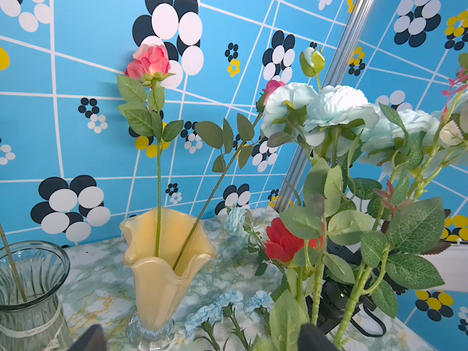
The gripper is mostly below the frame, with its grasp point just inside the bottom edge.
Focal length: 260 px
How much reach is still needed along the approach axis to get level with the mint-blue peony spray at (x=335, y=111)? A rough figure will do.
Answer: 20 cm
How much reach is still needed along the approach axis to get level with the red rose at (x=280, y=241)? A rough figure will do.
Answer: 20 cm
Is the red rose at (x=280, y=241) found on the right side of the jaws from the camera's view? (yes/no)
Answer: yes
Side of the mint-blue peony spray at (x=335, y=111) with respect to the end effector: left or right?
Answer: right
